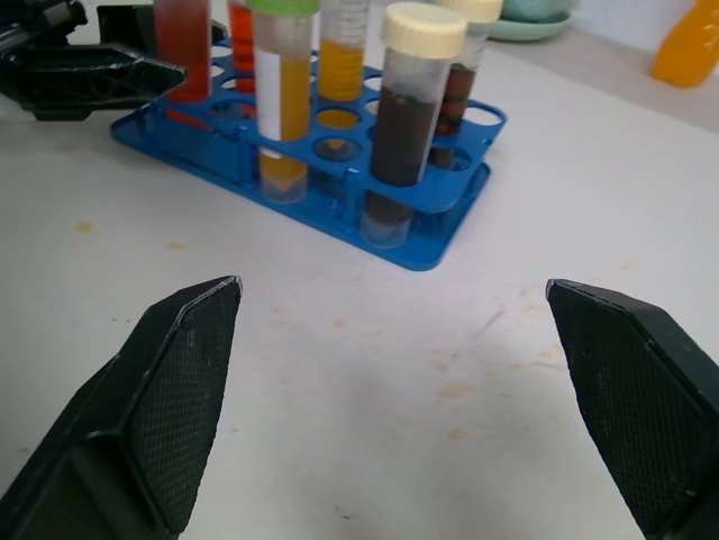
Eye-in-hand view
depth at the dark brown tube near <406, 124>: 200 mm
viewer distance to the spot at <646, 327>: 71 mm
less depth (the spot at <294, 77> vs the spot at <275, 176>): The spot at <294, 77>
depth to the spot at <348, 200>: 239 mm
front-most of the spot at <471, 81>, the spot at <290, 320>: The spot at <290, 320>
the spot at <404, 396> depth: 191 mm
